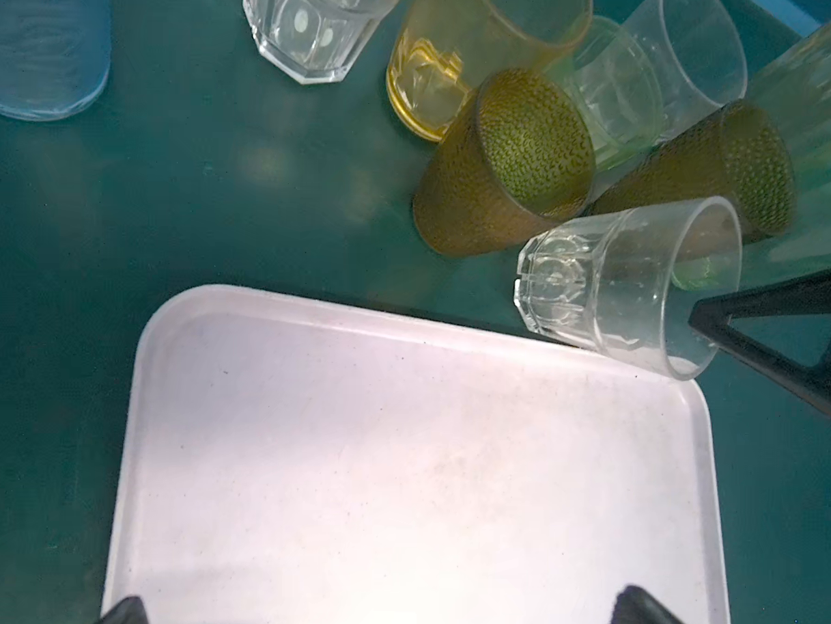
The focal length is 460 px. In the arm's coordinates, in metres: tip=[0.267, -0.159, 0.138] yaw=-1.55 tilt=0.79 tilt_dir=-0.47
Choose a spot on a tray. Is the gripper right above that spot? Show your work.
Tray: at (403, 493)
Going straight down, the gripper lands at: (254, 528)
Gap right in the image: about 0.074 m
Gap up in the image: about 0.010 m
Image right, in the arm's axes = (cos(yaw), sin(yaw)) = (cos(-1.55), sin(-1.55)) = (0.021, -1.000)
Image up, in the arm's axes = (-sin(yaw), cos(yaw)) = (1.000, 0.021)
Move = gap right * image right + gap up * image up = 0.074 * (0.021, -1.000) + 0.010 * (1.000, 0.021) = (0.012, -0.074) m
Goal = tip + move = (0.267, -0.159) + (0.012, -0.074) = (0.279, -0.233) m
Length of the move = sqrt(0.012^2 + (-0.074)^2) = 0.075 m
Lined up (within 0.02 m)? 0.075 >= 0.02, so no
